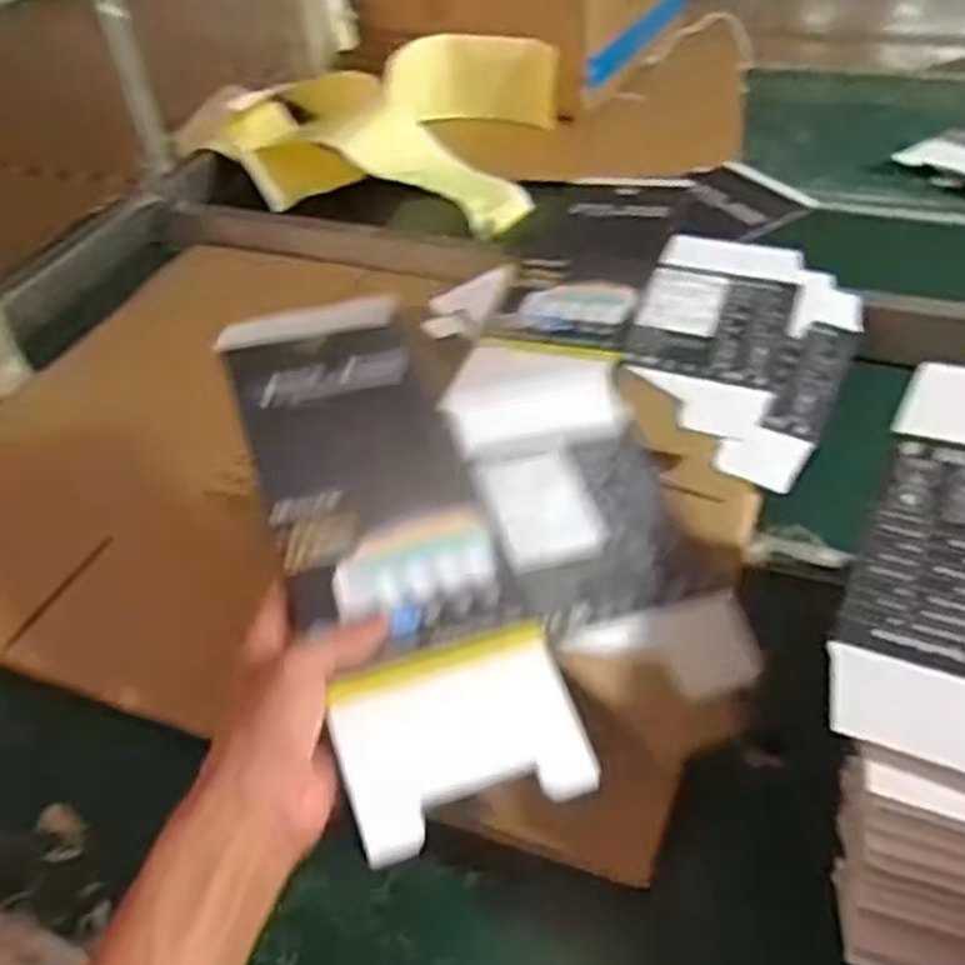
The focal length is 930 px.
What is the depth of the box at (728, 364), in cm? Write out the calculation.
Opposite edges: (803, 254), (715, 467)
Real size ≈ 17.8 cm
Apparent size = sqrt((803 - 715)^2 + (467 - 254)^2) = 230 px
Distance from the camera = focal length * real size / apparent size = 930 * 17.8 / 230 = 72.0 cm
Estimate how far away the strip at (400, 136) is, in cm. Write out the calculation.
Opposite edges: (272, 121), (557, 121)
Real size ≈ 33.4 cm
Apparent size = 557 - 272 = 285 px
Distance from the camera = focal length * real size / apparent size = 930 * 33.4 / 285 = 109.0 cm
